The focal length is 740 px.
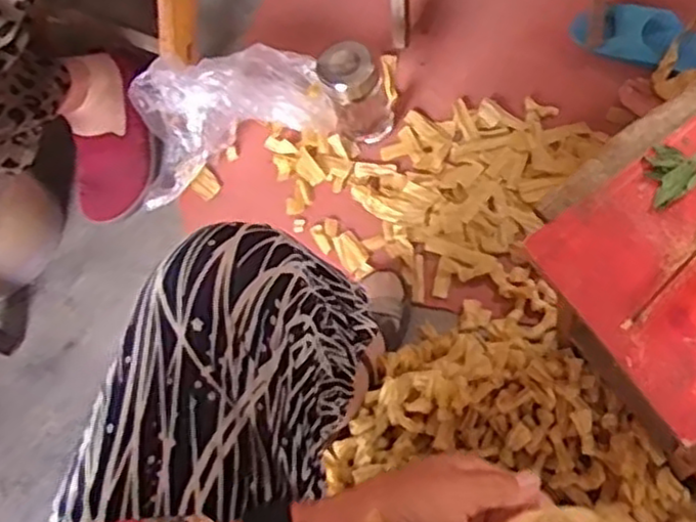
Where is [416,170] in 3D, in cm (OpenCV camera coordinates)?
(9.6, -12.5, 100.8)

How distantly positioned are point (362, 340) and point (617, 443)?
0.286 metres

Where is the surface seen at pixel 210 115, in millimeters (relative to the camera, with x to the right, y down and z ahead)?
(-168, -188, 985)

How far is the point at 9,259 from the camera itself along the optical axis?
40.10 inches

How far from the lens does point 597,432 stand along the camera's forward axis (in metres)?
0.754

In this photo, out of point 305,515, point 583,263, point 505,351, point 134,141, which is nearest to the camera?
point 305,515

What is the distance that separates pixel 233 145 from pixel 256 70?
0.129 meters

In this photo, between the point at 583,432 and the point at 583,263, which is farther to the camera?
the point at 583,432

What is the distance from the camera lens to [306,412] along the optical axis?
505mm

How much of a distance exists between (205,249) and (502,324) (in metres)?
0.485

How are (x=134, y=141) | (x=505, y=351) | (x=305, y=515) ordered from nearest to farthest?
(x=305, y=515), (x=505, y=351), (x=134, y=141)

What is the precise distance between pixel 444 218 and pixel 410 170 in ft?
0.291

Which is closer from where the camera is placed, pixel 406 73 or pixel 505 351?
pixel 505 351

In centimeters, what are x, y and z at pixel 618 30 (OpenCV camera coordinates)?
(38.8, -33.3, 99.2)

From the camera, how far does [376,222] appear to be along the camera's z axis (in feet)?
3.268

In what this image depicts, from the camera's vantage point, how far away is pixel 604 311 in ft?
1.505

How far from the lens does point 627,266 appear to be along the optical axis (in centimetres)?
46.3

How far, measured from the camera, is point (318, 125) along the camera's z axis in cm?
102.7

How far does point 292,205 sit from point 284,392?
1.852 ft

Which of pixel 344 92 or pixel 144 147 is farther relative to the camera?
pixel 144 147

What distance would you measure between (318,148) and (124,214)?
10.66 inches

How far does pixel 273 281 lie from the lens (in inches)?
19.73

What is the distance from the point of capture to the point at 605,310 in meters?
0.458
